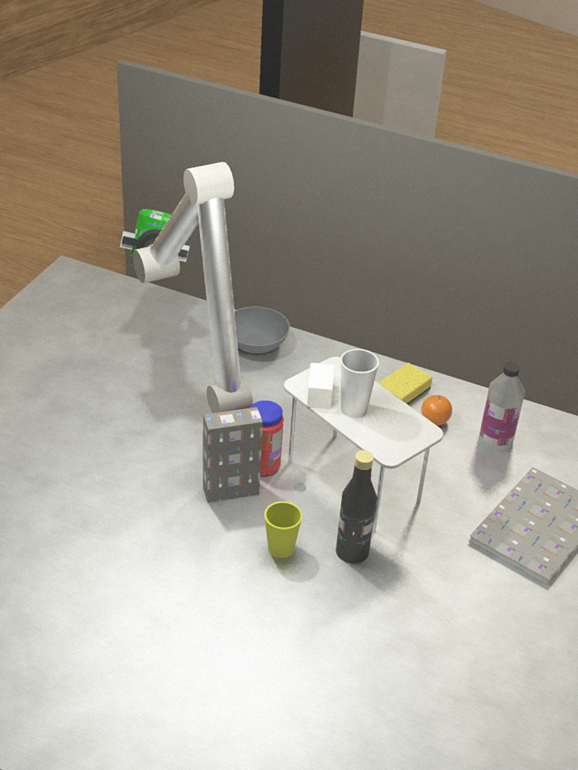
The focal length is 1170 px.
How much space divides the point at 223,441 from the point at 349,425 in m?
0.224

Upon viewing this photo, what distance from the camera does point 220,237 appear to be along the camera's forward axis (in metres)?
2.040

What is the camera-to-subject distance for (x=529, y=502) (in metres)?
2.177

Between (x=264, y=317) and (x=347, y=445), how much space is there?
16.21 inches

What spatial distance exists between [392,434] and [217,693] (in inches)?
21.26

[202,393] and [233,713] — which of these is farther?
[202,393]

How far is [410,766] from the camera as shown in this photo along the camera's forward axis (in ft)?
5.739

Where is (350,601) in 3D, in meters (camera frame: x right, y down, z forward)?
(0.105, 0.370, 1.988)

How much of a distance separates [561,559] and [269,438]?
1.864 feet

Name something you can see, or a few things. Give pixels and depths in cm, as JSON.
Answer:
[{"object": "box", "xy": [232, 454], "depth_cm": 209.1}, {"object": "cup", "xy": [357, 381], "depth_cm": 201.0}]

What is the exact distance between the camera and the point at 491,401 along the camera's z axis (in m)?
2.242

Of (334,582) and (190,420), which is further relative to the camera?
(190,420)

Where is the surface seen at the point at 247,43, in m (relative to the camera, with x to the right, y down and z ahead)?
(-0.191, -1.564, 5.344)

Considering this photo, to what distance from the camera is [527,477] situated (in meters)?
2.228

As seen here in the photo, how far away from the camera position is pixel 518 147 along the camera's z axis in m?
4.704

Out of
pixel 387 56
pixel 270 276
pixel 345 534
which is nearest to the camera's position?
pixel 345 534

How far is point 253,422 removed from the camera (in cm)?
205.7

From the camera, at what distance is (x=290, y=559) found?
205.5 centimetres
